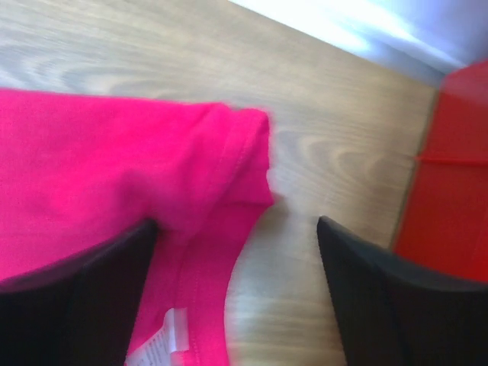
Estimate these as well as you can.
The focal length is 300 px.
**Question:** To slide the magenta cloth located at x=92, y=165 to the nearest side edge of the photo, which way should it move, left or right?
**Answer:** left

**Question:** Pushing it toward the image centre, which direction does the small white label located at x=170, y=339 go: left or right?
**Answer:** right

